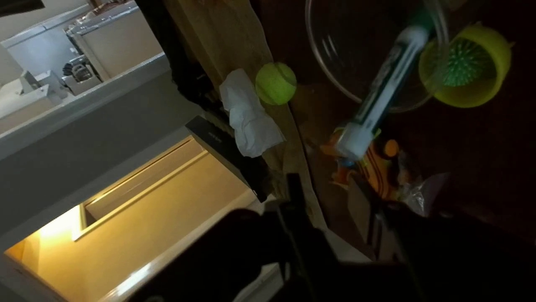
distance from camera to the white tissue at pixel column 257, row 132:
24.1 in
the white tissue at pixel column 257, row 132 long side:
6.2 in
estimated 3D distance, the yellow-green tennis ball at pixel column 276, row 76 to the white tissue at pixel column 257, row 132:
7.4 in
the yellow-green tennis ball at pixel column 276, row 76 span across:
2.4 in
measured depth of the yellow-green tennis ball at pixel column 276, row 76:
17.3 in
